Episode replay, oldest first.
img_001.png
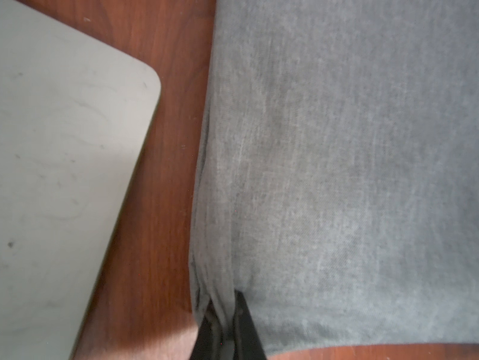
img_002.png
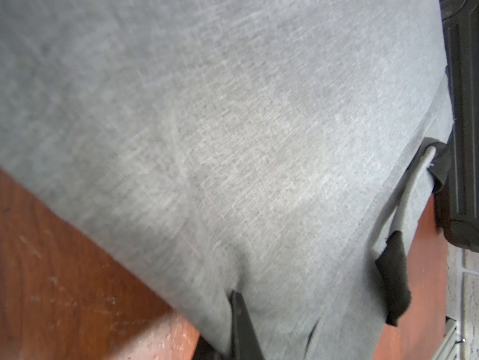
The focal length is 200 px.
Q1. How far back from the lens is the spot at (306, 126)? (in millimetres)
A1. 99 mm

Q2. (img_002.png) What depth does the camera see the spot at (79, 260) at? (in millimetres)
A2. 81 mm

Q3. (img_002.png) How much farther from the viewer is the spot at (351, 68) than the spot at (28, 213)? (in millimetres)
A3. 44 mm

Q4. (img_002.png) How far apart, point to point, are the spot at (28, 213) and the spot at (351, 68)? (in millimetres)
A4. 163 mm

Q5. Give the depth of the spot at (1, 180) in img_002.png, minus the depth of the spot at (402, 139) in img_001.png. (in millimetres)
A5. -37 mm

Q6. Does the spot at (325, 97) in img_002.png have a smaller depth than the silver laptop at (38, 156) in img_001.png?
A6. No

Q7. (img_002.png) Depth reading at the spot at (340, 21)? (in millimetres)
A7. 108 mm

